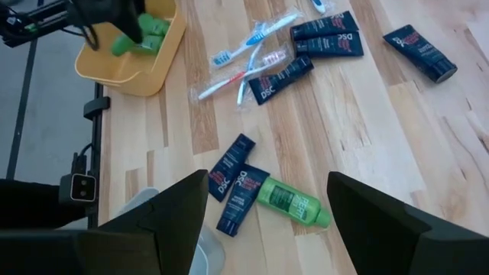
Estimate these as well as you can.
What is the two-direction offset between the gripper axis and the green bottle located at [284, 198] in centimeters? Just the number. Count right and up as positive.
4.0, -13.2
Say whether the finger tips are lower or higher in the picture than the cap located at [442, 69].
Lower.
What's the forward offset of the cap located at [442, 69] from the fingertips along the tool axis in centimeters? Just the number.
23.5
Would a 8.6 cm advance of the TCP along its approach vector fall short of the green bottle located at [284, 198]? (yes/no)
Yes.
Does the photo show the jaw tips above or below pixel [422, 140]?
Below.
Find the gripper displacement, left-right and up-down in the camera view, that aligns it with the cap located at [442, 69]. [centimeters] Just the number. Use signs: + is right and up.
24.4, 2.7
